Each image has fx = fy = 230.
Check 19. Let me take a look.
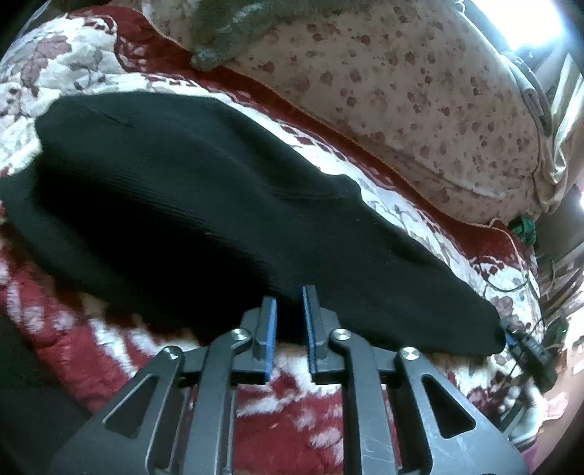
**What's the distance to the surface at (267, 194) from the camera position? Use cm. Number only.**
14.1

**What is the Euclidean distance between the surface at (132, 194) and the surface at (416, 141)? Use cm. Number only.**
50.9

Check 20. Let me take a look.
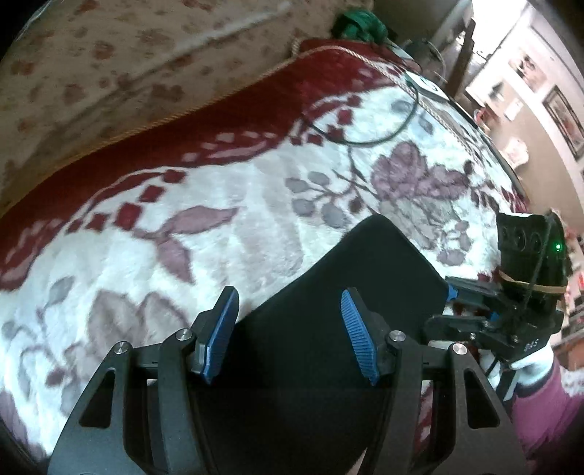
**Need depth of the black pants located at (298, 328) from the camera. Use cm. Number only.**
12.2

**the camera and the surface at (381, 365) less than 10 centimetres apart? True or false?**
True

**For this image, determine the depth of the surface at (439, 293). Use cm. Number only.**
15.5

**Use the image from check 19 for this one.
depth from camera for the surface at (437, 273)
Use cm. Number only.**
21.8

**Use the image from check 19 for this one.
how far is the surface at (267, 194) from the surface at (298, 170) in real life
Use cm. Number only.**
3.8

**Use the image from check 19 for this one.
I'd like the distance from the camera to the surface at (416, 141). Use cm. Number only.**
40.0

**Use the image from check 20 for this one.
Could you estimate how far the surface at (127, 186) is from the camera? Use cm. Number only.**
16.7

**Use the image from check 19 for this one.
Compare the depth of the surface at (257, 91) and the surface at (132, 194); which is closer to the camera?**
surface at (132, 194)

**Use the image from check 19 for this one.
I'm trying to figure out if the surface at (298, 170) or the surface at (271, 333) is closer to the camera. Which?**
surface at (271, 333)

